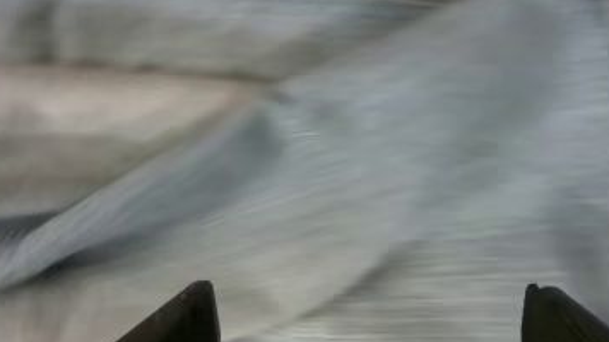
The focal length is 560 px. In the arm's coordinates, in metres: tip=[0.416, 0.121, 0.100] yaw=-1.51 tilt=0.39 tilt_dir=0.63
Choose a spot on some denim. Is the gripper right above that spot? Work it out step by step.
Denim: at (406, 144)
Spot straight below the gripper: (447, 177)
Error right in the image: about -0.015 m
Error up in the image: about 0.011 m
Image right, in the arm's axes = (cos(yaw), sin(yaw)) = (cos(-1.51), sin(-1.51)) = (0.061, -0.998)
Image up, in the arm's axes = (-sin(yaw), cos(yaw)) = (0.998, 0.061)
Move = error right * image right + error up * image up = -0.015 * (0.061, -0.998) + 0.011 * (0.998, 0.061) = (0.010, 0.016) m
New position = tip + move = (0.416, 0.121) + (0.010, 0.016) = (0.426, 0.137) m
Length of the move = sqrt(0.010^2 + 0.016^2) = 0.019 m
Lined up (within 0.02 m)? 0.019 < 0.02, so yes
